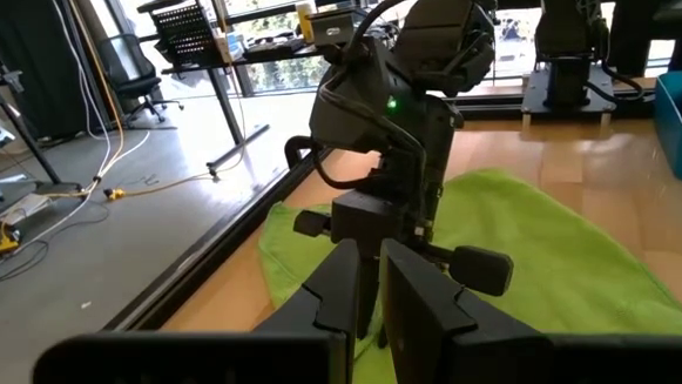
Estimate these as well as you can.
Give the straight-line distance between the green towel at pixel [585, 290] and the tool tip. Report lengths in m.
Answer:
about 0.312 metres
